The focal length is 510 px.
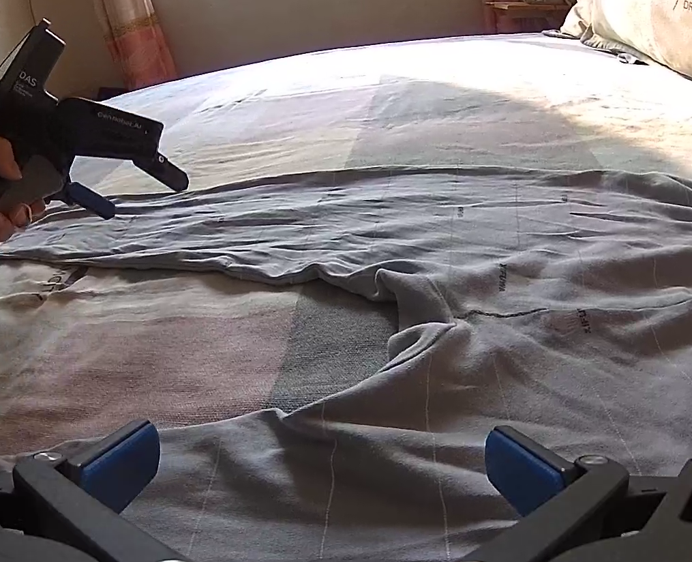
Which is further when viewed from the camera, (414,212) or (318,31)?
(318,31)

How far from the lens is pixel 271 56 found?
2389mm

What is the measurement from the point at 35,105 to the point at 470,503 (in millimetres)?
354

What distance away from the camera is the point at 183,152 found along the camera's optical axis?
2.078 feet

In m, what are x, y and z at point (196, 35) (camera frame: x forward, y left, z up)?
(2.352, 0.761, 1.292)

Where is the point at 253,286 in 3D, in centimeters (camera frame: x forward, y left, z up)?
(33.4, 6.1, -0.3)

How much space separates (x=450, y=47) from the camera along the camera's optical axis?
111.9cm

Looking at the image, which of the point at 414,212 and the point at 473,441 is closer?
the point at 473,441

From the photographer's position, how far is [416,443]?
18.9 centimetres

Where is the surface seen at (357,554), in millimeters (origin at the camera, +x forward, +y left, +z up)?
(163, -5, -97)

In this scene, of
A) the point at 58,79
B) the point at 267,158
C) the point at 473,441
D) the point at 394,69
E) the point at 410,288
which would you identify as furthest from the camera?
the point at 58,79

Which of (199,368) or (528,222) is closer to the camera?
(199,368)

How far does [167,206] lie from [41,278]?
0.476 feet

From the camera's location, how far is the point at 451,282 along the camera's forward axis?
0.893 feet

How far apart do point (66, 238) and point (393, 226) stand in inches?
13.22

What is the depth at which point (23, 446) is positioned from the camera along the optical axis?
0.231 metres

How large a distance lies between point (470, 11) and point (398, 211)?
2.244m

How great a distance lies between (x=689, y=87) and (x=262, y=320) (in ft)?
2.551

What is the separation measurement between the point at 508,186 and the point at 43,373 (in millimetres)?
369

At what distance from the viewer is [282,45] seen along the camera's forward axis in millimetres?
2349

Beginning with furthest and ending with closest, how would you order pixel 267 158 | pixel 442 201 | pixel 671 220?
pixel 267 158
pixel 442 201
pixel 671 220

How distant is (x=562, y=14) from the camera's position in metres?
1.502

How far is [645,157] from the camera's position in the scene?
421 millimetres
